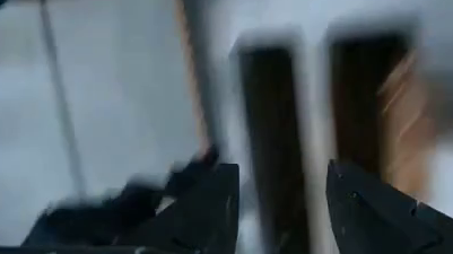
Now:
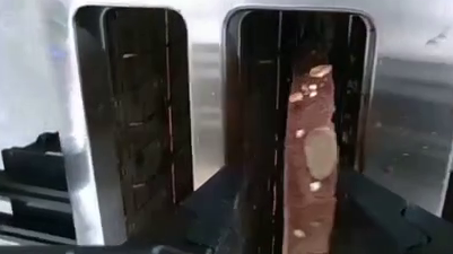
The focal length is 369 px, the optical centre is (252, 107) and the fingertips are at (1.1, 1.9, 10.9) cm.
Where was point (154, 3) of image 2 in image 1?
[276, 44]
